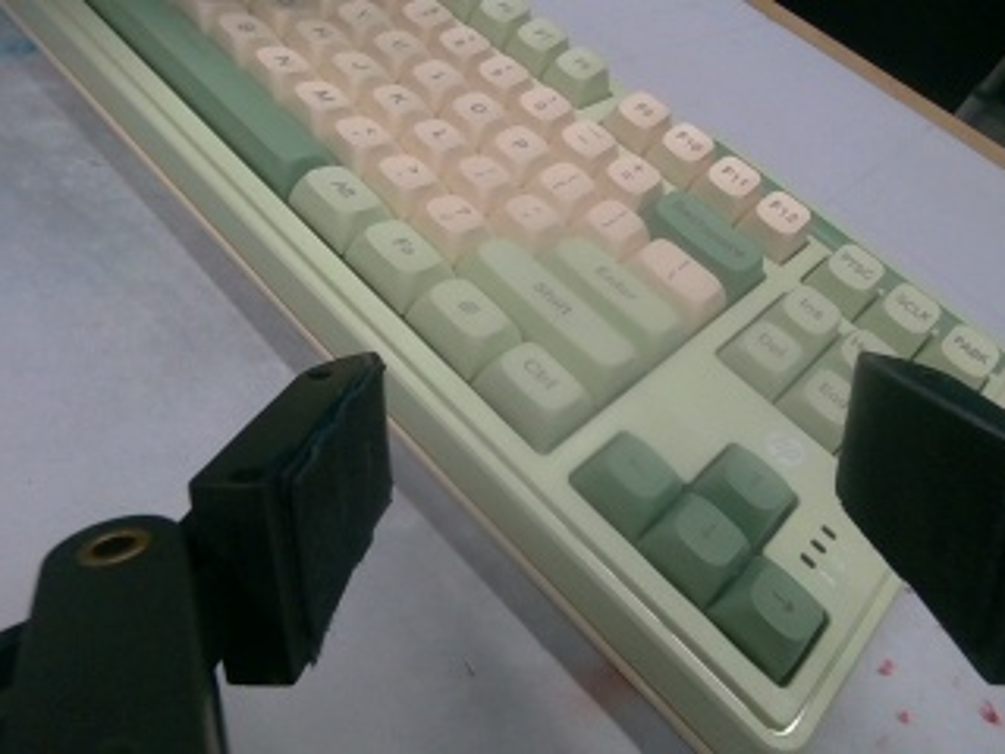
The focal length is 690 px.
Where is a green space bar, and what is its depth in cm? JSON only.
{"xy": [255, 124], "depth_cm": 17.7}
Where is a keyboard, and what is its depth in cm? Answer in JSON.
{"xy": [500, 227], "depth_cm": 18.1}
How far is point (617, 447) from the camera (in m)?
0.146
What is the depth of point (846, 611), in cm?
14.2
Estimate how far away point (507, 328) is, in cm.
15.6
